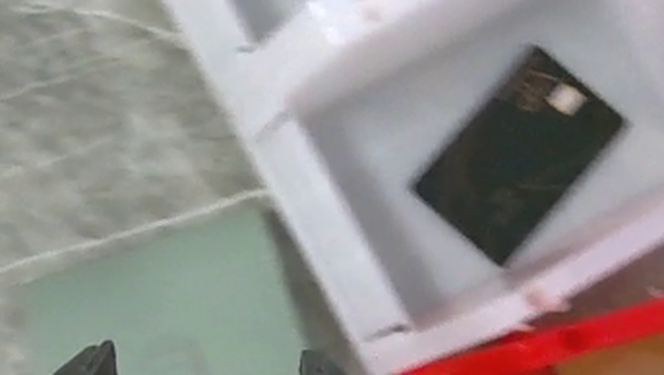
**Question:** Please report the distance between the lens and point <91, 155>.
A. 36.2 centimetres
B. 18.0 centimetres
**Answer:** A.

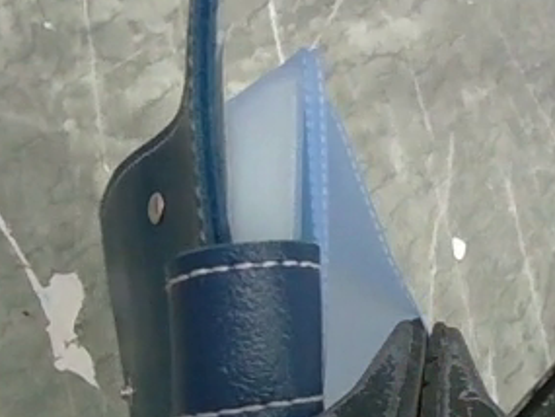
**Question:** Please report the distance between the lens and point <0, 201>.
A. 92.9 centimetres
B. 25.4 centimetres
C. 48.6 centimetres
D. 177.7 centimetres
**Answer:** B.

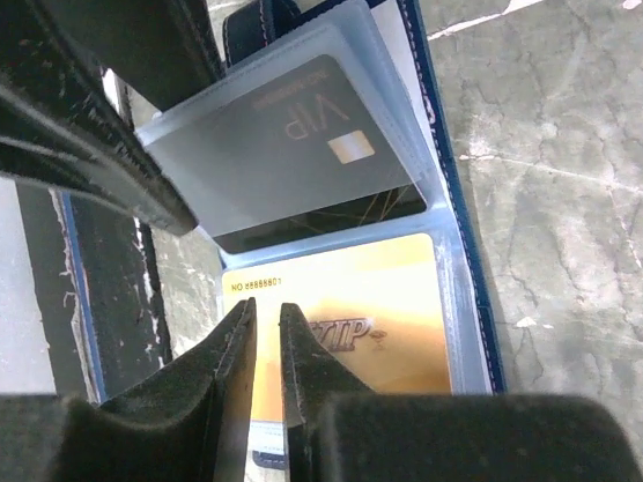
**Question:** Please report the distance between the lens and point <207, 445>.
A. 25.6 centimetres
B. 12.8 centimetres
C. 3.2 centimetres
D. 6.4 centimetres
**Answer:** D.

